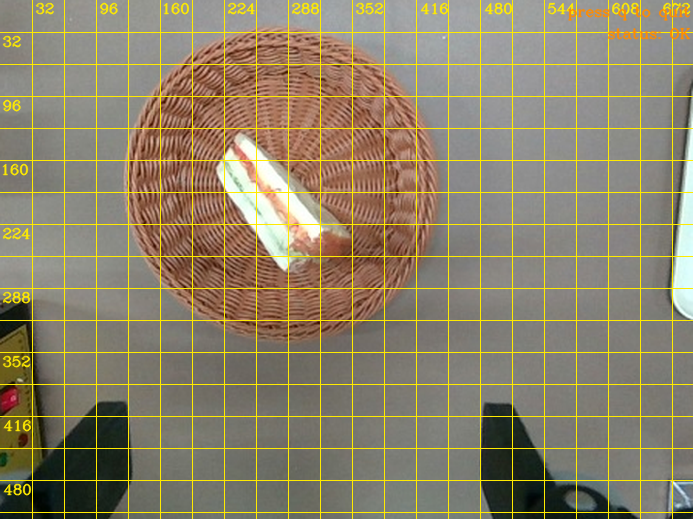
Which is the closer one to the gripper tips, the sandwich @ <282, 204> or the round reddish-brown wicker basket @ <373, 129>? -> the sandwich
